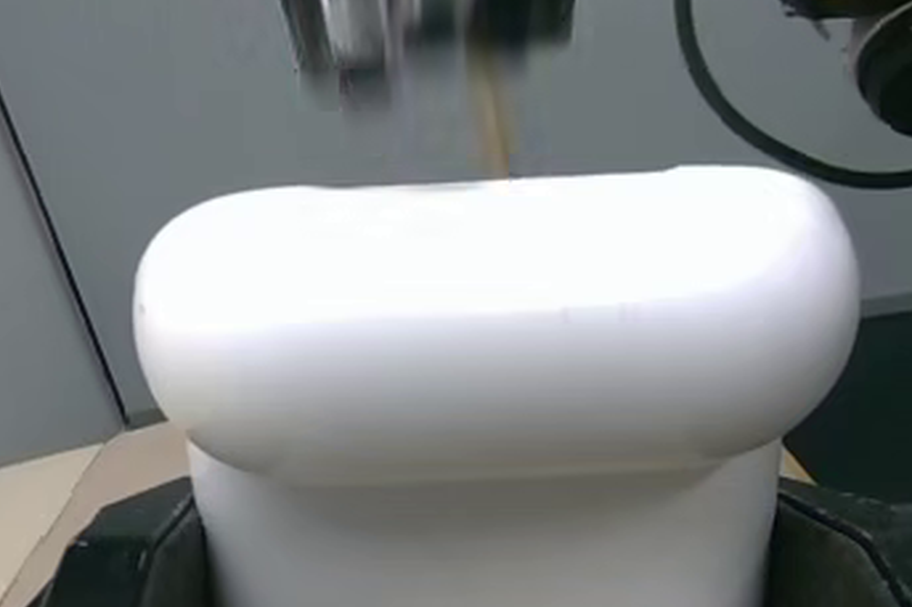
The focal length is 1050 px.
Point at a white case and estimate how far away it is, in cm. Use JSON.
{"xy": [483, 412], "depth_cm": 7.1}
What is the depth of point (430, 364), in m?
0.07
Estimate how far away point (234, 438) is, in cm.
7.3
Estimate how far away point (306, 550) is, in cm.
8.6
